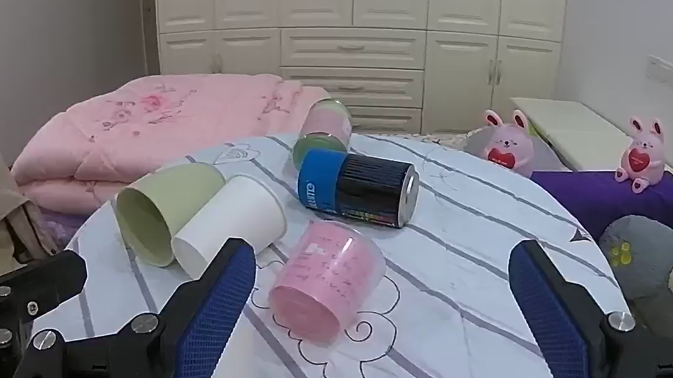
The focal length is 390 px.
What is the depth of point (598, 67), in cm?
160.4
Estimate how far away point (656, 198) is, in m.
0.700
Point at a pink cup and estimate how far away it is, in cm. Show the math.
Location: (332, 269)
Edge pixels: (288, 256), (361, 305)
Size in the image = √((361 - 288)² + (305 - 256)²) = 88 px
True size ≈ 5.9 cm
Distance from the camera = focal length × true size / size in the image = 390 × 5.9 / 88 = 26.1 cm
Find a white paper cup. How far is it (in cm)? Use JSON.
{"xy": [246, 210], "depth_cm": 29.7}
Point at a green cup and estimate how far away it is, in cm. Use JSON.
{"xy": [162, 202], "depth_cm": 28.0}
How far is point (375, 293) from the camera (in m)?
0.287
